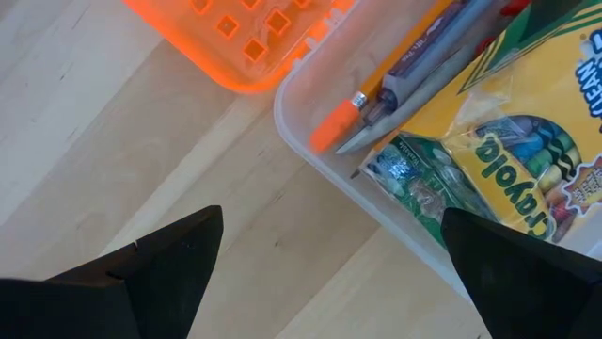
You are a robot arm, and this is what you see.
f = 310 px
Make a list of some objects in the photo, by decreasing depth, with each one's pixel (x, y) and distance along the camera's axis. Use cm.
1. clear plastic bin: [372, 29], 14.4 cm
2. orange plastic basket: [250, 46], 14.4 cm
3. orange pencil with eraser: [338, 124], 13.9 cm
4. yellow crayon box: [514, 139], 9.9 cm

